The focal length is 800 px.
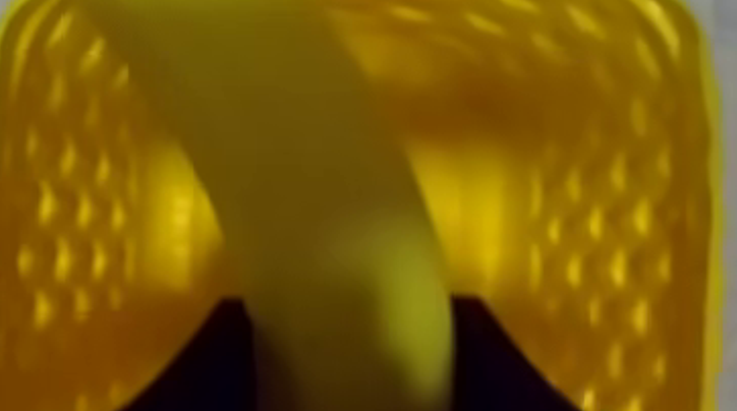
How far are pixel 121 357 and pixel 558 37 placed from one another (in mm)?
169

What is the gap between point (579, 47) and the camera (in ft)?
0.751

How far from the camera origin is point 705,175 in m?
0.192

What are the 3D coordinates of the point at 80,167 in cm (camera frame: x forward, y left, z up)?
(21.4, 8.2, 1.0)

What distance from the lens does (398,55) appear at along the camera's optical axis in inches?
10.71

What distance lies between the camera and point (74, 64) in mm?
198

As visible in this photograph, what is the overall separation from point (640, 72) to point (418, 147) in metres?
0.090

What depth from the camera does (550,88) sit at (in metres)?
0.251

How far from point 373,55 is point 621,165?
0.095 meters

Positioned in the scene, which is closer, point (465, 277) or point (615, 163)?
point (615, 163)

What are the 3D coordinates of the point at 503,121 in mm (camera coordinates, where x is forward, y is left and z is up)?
(275, -47, 30)

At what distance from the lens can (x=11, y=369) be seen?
0.174 m

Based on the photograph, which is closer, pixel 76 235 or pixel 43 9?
pixel 43 9

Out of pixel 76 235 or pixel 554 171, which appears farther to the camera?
pixel 554 171

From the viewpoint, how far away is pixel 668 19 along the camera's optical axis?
195 millimetres

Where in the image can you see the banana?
(261,141)

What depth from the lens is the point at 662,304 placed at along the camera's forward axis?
21.0 centimetres

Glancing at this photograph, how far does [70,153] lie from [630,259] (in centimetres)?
16.3
